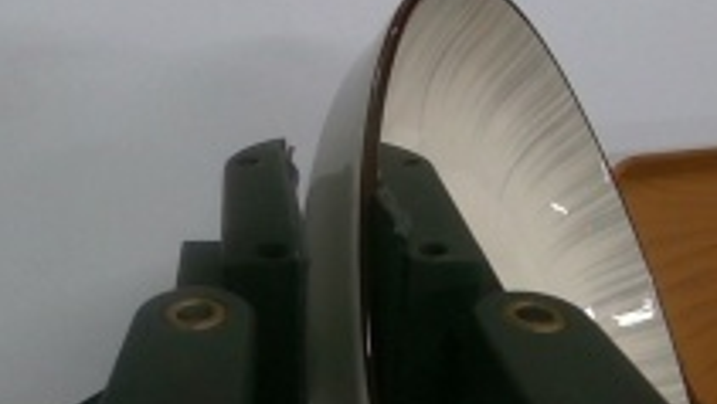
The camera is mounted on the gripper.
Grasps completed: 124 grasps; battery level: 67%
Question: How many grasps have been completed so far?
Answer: 124 grasps have been completed so far.

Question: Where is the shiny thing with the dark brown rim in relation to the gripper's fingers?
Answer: It is between the gripper's two dark fingers.

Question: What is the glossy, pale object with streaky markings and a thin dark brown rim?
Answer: It is a dish, such as a plate or shallow bowl.

Question: Work out how far point 633,290 is from point 175,354. Measure in inches. Just the number.
Answer: 7

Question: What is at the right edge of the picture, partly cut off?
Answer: It is a brown, wooden-looking tray with a rounded corner.

Question: Distance from camera to the plate @ 501,157 minus distance to point 208,385: what is it (inches)? Just the number.
Answer: 6

Question: What is the true 3D distance from point 185,106 to the plate @ 501,157 (inches)? Just the number.
Answer: 4

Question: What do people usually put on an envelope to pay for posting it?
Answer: A postage stamp

